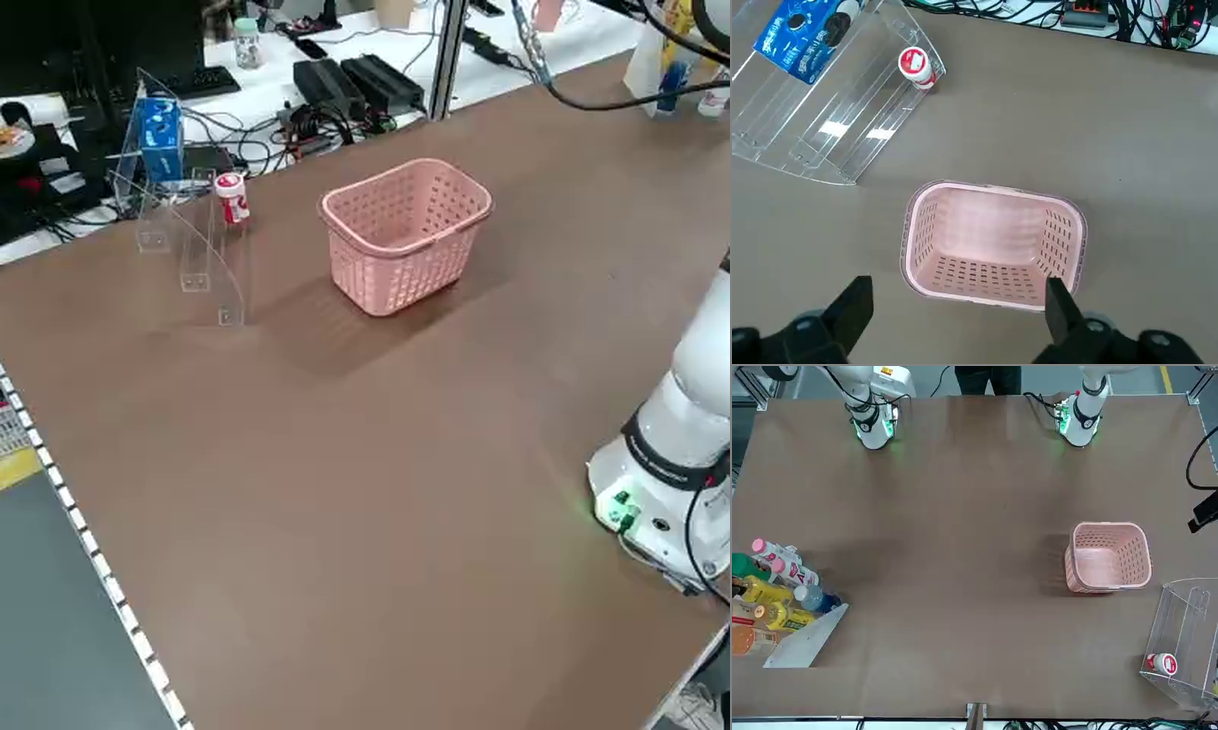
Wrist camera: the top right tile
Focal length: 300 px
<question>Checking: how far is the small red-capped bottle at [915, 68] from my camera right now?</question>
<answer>20.5 inches</answer>
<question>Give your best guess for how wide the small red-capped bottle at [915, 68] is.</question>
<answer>2.1 inches</answer>
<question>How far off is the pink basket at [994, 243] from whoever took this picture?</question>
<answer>25.9 inches</answer>
